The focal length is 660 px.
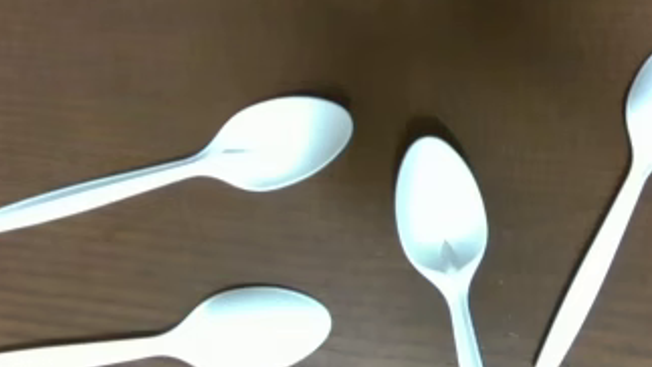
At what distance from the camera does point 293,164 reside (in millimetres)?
285

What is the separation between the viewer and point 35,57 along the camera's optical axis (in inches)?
12.41

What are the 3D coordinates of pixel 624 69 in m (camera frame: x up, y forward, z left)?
(0.052, 0.278, -0.134)

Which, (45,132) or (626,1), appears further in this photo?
(45,132)

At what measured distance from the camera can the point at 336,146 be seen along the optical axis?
0.918ft

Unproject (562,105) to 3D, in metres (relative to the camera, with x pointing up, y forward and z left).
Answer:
(0.035, 0.280, -0.105)

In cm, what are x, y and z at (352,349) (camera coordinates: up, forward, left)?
(-7.1, 28.2, -1.2)

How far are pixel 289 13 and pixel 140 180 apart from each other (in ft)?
0.322

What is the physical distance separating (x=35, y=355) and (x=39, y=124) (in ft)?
0.326

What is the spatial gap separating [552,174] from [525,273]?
45 millimetres

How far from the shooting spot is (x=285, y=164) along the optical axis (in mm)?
286

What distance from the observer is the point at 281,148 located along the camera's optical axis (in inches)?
11.25

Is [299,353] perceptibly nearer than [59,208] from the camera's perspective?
Yes

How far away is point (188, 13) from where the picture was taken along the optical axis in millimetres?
308

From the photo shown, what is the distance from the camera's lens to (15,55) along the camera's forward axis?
31.7cm

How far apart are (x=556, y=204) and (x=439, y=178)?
0.054 metres

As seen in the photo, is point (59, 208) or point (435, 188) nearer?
point (435, 188)

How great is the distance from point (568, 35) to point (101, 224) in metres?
0.221

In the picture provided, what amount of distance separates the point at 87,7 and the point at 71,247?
107mm

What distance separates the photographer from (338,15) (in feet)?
0.980

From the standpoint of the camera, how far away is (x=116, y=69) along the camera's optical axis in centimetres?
31.0
